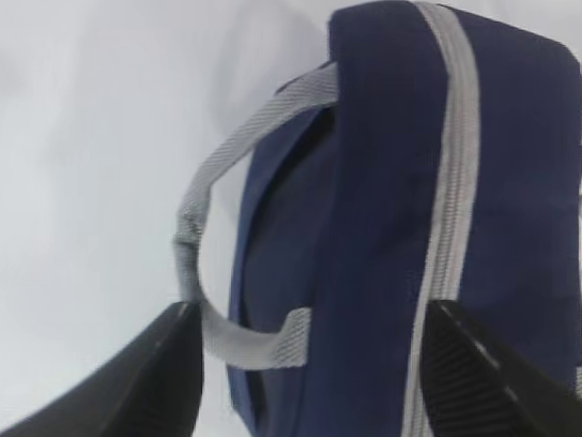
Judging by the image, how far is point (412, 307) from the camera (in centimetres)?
19.0

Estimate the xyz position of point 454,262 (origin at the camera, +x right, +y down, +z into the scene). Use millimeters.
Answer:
(61, 17, 196)

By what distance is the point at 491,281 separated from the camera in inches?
8.15

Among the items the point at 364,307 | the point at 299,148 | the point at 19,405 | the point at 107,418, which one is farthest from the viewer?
the point at 19,405

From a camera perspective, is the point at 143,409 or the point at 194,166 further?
the point at 194,166

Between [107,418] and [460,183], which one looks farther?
[460,183]

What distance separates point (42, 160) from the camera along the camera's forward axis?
394mm

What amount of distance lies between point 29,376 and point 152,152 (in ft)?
0.582

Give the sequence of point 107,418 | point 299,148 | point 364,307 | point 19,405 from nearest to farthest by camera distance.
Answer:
point 107,418, point 364,307, point 299,148, point 19,405

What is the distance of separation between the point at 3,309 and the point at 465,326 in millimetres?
365

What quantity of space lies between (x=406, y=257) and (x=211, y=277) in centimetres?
22.6

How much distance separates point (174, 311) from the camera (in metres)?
0.111

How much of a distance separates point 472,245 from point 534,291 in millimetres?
33

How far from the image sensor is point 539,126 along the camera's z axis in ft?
0.703

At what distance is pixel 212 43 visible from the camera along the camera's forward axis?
0.417 meters

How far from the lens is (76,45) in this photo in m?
0.407

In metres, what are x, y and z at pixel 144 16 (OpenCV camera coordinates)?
(-0.115, -0.159, 0.415)

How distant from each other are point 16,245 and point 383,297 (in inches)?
11.88

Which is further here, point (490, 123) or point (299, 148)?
point (299, 148)

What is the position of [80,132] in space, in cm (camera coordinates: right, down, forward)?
(-15.7, -6.5, 39.9)

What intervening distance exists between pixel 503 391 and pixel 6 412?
38.2cm

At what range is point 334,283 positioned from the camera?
186 millimetres

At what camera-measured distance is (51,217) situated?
389 millimetres
